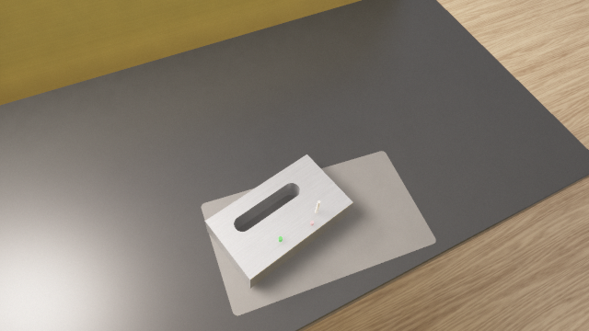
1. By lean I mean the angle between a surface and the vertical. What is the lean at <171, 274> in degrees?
90
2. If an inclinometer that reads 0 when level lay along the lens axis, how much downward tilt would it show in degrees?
58
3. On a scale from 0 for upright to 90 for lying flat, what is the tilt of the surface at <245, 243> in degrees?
90
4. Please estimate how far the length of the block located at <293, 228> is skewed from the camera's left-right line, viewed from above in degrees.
39
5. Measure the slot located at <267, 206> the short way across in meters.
0.028
